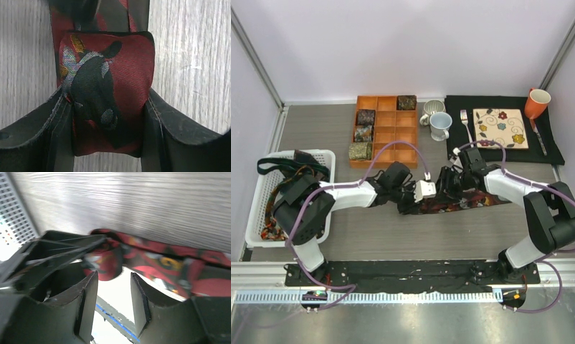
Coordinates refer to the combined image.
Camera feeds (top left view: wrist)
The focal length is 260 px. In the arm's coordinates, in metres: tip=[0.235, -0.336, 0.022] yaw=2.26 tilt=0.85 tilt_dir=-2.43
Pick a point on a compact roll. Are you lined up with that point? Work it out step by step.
Compact roll: pixel (107, 87)
Spot straight below the gripper: (107, 87)
Gap right in the image ≈ 0.001 m
Gap up in the image ≈ 0.006 m
Image right, in the arm's axes = (cos(yaw), sin(yaw)) = (cos(2.26), sin(2.26)) = (-0.636, 0.772)
Image up, in the arm's axes = (-sin(yaw), cos(yaw)) = (-0.772, -0.636)
Move = gap right × image right + gap up × image up = 0.001 × (-0.636, 0.772) + 0.006 × (-0.772, -0.636) = (-0.005, -0.003) m
Goal = tip + move = (0.235, -0.336) + (-0.005, -0.003) = (0.230, -0.339) m
Distance to move = √((-0.005)² + (-0.003)²) = 0.006 m
Lined up (within 0.02 m)? 0.006 < 0.02, so yes
